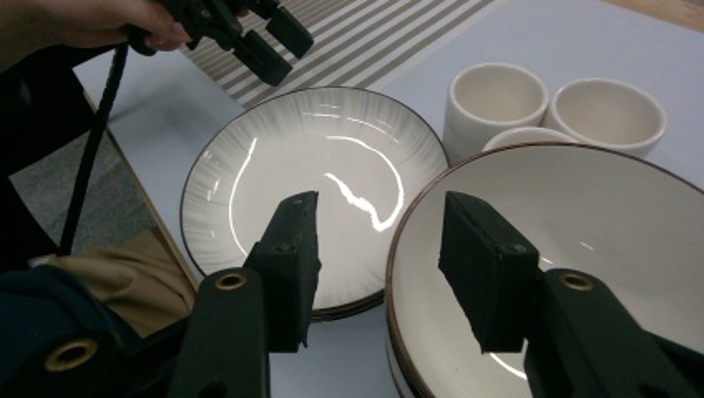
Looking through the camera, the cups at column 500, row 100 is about 27.1 centimeters away.
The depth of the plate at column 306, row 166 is 29.5 centimeters.
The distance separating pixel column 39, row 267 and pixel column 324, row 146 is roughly 23.4 centimeters.
